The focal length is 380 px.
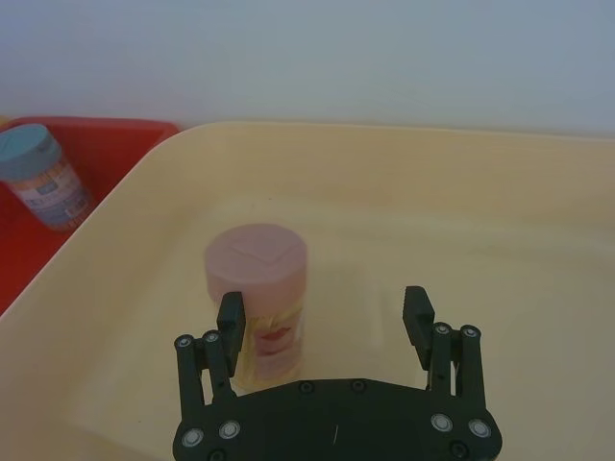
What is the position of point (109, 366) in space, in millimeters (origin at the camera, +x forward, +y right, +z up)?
(233, -124, -85)

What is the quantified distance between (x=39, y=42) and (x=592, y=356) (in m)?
0.44

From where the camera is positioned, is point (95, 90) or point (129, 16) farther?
point (95, 90)

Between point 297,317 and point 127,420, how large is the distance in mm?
118

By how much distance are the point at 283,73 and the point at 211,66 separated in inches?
2.16

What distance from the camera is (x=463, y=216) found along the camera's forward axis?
0.28 m

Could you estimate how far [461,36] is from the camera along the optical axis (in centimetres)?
22.1

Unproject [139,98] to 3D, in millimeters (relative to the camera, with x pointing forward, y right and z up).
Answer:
(311, -141, 110)

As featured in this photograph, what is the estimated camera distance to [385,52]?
0.24 meters

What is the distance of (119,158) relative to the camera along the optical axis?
13.24 inches

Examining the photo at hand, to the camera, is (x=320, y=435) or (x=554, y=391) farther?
(x=554, y=391)

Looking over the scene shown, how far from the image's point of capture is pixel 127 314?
0.25 metres

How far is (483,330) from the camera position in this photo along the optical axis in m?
0.23

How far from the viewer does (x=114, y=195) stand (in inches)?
9.48

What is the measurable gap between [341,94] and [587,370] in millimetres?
225

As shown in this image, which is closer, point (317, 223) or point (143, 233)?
point (143, 233)

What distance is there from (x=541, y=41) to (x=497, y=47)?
0.90 inches

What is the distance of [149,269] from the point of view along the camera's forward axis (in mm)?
274

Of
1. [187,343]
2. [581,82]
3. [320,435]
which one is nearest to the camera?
[320,435]

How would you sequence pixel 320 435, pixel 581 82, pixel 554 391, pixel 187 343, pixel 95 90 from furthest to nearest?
pixel 95 90, pixel 581 82, pixel 554 391, pixel 187 343, pixel 320 435

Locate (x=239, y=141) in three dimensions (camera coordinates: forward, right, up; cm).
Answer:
(28.7, -5.3, 6.8)

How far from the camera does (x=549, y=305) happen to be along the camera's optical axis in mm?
232

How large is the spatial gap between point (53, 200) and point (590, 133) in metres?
0.40
